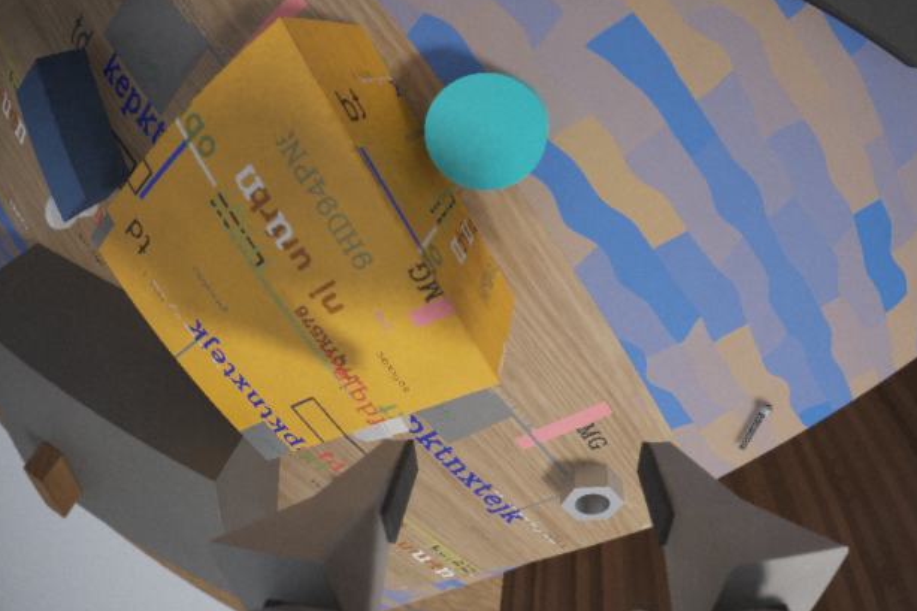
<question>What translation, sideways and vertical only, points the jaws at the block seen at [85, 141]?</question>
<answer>21.3 centimeters left, 12.2 centimeters up</answer>
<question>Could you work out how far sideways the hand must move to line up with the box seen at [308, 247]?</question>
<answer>6.5 centimeters left</answer>
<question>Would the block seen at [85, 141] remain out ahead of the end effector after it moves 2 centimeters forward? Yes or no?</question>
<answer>yes</answer>
